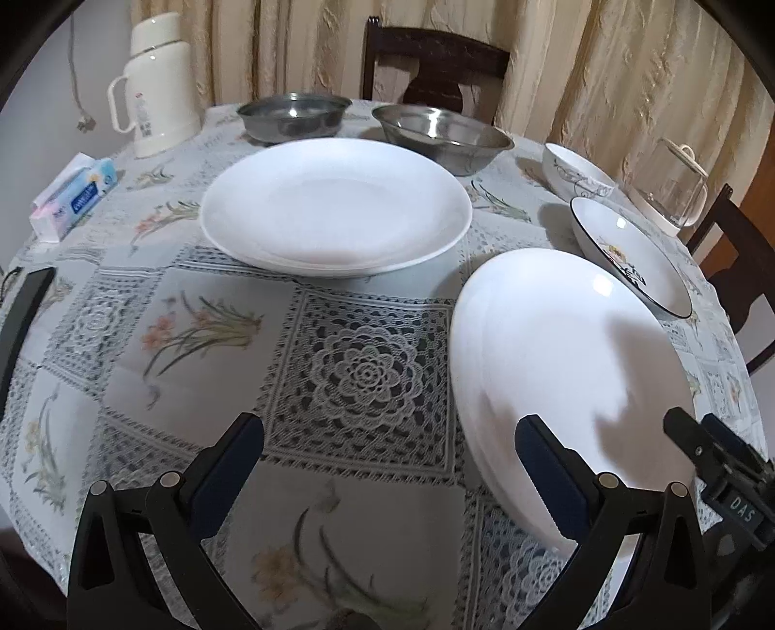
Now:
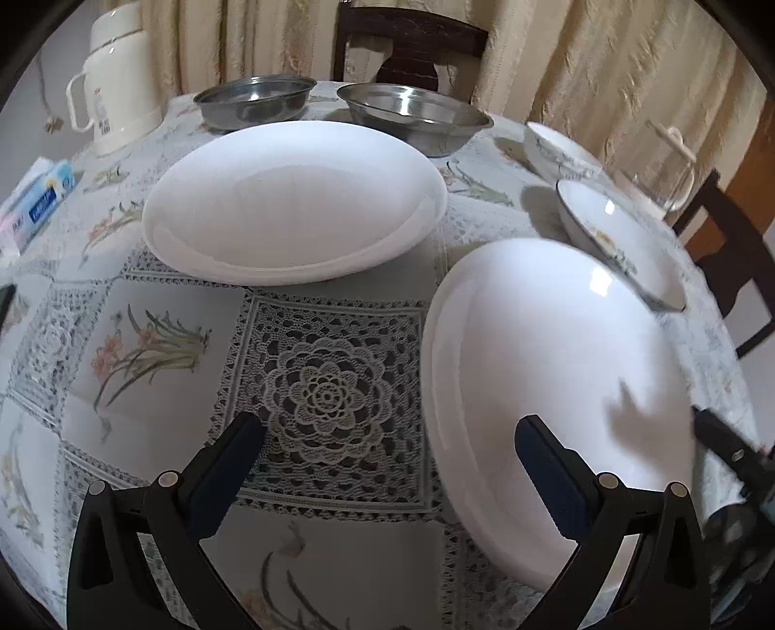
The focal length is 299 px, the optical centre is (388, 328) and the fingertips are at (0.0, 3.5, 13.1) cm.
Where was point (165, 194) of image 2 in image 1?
[219, 196]
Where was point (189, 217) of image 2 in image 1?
[243, 217]
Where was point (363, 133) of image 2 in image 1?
[396, 153]
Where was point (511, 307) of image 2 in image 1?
[525, 308]
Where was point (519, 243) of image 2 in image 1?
[533, 252]
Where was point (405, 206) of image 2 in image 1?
[435, 218]
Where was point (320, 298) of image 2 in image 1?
[362, 293]
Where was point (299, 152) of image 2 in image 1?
[339, 167]
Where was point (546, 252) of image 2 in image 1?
[558, 262]
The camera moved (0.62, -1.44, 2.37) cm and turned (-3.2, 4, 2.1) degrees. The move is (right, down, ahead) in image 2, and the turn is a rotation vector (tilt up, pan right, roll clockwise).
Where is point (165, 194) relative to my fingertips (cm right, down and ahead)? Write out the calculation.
In image 1: (219, 196)
Lens distortion: too large to triangulate
Depth: about 14.4 cm
Right of the camera: about -14.9 cm
Down from the camera: about -9.0 cm
Offset = (right, down, depth) - fingertips = (-14.9, -9.0, 14.4) - (0.0, 3.5, 13.1) = (-14.9, -12.5, 1.3) cm
Is that point where the fingertips would close? no
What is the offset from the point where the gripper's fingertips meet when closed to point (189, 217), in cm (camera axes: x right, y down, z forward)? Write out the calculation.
In image 1: (243, 217)
Lens distortion: too large to triangulate
Depth: about 15.8 cm
Right of the camera: about -13.3 cm
Down from the camera: about -7.4 cm
Offset = (right, down, depth) - fingertips = (-13.3, -7.4, 15.8) - (0.0, 3.5, 13.1) = (-13.3, -10.9, 2.7) cm
Is that point where the fingertips would close? no
